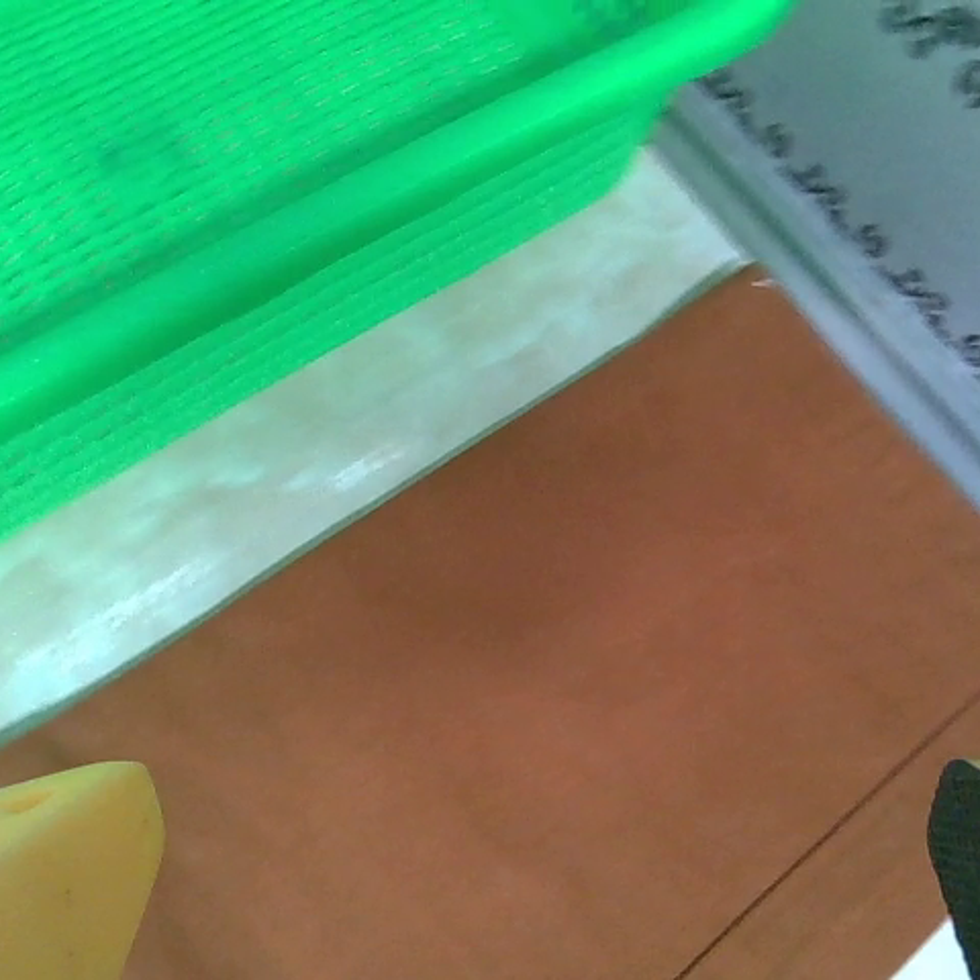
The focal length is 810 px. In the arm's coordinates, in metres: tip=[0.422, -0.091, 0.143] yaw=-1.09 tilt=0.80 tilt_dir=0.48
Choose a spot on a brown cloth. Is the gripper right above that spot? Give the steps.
Brown cloth: at (613, 705)
Where the gripper would land: (550, 794)
Gap right in the image: about 0.018 m
Gap up in the image: about 0.023 m
Image right, in the arm's axes = (cos(yaw), sin(yaw)) = (cos(-1.09), sin(-1.09)) = (0.462, -0.887)
Image up, in the arm's axes = (-sin(yaw), cos(yaw)) = (0.887, 0.462)
Move = gap right * image right + gap up * image up = 0.018 * (0.462, -0.887) + 0.023 * (0.887, 0.462) = (0.029, -0.005) m
New position = tip + move = (0.422, -0.091) + (0.029, -0.005) = (0.451, -0.096) m
Length of the move = sqrt(0.029^2 + (-0.005)^2) = 0.029 m
Lined up (within 0.02 m)? 0.029 >= 0.02, so no
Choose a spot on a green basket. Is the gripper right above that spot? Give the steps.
Green basket: at (164, 199)
Where the gripper would land: (550, 794)
Gap right in the image: about -0.131 m
Gap up in the image: about 0.190 m
Image right, in the arm's axes = (cos(yaw), sin(yaw)) = (cos(-1.09), sin(-1.09)) = (0.462, -0.887)
Image up, in the arm's axes = (-sin(yaw), cos(yaw)) = (0.887, 0.462)
Move = gap right * image right + gap up * image up = -0.131 * (0.462, -0.887) + 0.190 * (0.887, 0.462) = (0.108, 0.204) m
New position = tip + move = (0.422, -0.091) + (0.108, 0.204) = (0.530, 0.113) m
Length of the move = sqrt(0.108^2 + 0.204^2) = 0.231 m
Lined up (within 0.02 m)? 0.231 >= 0.02, so no
